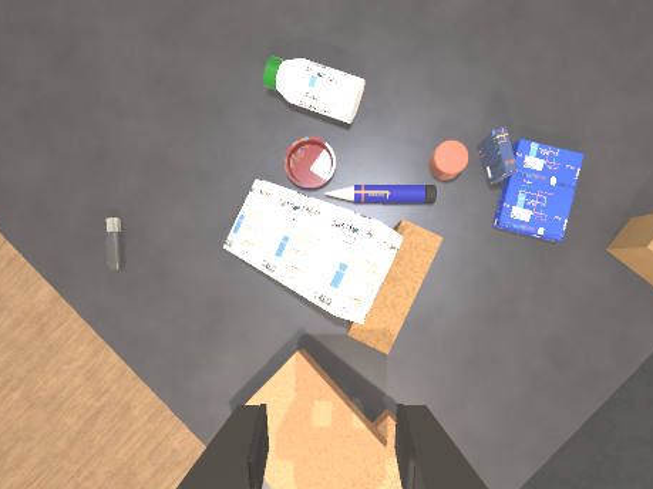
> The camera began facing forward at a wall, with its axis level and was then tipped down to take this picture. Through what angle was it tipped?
85°
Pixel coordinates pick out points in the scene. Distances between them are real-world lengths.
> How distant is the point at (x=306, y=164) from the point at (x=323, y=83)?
3 inches
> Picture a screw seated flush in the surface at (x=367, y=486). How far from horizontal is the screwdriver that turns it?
90°
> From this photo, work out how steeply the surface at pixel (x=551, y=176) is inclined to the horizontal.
0°
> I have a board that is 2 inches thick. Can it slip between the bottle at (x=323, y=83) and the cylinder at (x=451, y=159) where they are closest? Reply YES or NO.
YES
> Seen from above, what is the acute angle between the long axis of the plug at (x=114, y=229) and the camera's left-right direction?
85°
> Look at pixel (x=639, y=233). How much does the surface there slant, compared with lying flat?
90°
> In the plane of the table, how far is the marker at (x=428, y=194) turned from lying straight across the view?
1°
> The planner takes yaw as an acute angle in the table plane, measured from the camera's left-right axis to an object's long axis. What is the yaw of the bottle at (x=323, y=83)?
20°
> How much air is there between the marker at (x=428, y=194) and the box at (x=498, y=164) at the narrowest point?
2 inches
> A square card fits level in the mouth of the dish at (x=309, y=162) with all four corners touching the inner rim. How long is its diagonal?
2 inches
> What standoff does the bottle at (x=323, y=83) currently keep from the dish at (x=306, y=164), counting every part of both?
1 inch
